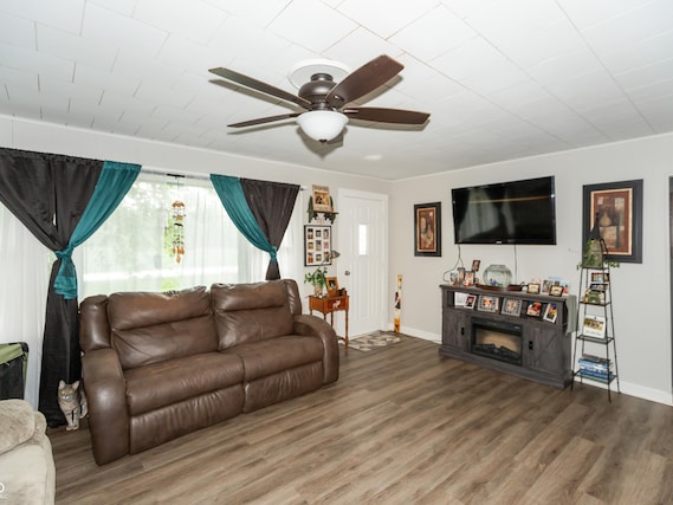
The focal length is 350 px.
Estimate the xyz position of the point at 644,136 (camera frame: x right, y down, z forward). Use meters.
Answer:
(2.91, -1.10, 3.21)

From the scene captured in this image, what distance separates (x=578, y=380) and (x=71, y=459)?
179 inches

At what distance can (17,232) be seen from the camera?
2965mm

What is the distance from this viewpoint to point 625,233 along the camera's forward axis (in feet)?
11.0

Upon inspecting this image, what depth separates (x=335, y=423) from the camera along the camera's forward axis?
2848 mm

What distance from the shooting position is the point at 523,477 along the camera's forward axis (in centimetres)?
216

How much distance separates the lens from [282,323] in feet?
12.3

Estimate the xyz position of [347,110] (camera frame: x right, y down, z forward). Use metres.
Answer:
(0.06, -0.75, 1.85)

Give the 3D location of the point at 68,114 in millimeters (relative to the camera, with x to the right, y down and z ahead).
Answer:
(-2092, -1081, 2835)

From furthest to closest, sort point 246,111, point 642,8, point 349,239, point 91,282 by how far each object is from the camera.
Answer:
point 349,239
point 91,282
point 246,111
point 642,8

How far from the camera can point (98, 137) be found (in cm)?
330

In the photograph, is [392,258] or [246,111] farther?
[392,258]

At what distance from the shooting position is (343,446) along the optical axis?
99.6 inches

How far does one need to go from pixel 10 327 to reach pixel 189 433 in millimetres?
1708

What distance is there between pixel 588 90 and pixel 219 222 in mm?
3525

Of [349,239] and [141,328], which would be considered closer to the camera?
[141,328]

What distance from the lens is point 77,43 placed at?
1828 mm

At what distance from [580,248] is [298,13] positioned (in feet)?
12.1

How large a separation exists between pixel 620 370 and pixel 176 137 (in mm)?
4951

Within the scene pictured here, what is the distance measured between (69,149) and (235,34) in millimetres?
2347

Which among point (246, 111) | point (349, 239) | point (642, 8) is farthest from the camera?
point (349, 239)

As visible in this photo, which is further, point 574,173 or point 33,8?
point 574,173

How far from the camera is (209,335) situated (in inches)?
130
